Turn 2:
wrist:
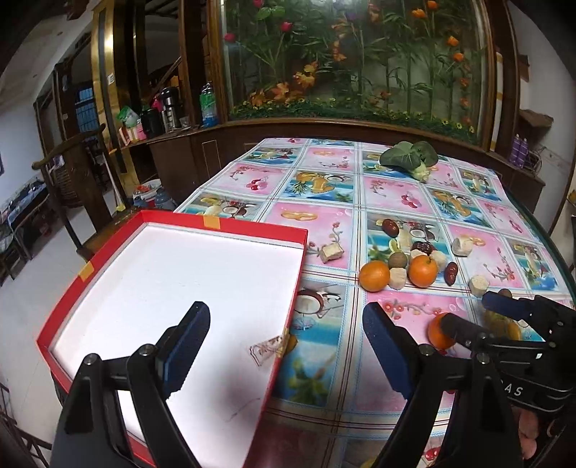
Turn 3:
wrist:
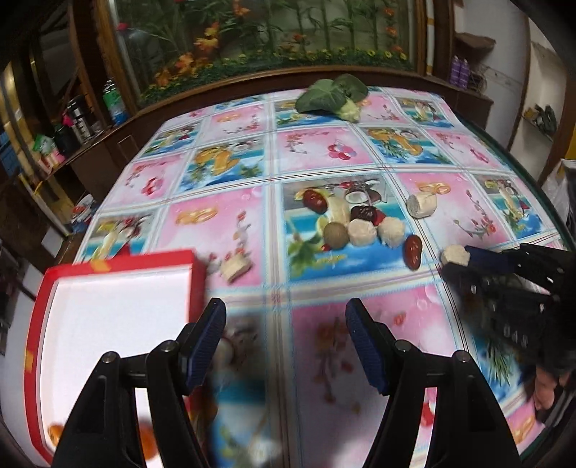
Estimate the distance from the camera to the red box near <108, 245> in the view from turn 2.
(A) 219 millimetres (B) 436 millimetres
A
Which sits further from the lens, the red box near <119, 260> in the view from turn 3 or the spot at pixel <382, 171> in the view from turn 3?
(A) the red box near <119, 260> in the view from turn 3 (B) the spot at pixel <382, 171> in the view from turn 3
B
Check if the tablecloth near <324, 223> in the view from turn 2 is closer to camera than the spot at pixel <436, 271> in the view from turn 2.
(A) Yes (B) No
B
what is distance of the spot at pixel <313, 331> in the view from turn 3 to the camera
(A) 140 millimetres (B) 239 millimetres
A
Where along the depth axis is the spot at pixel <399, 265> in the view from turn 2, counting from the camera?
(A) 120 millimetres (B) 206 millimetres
B
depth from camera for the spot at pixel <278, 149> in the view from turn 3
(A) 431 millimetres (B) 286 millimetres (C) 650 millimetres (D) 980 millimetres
B
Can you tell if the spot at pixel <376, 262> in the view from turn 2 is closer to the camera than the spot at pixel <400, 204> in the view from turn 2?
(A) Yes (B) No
A
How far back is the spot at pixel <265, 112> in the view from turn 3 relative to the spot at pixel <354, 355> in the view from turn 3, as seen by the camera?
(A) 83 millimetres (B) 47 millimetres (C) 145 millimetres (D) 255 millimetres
D
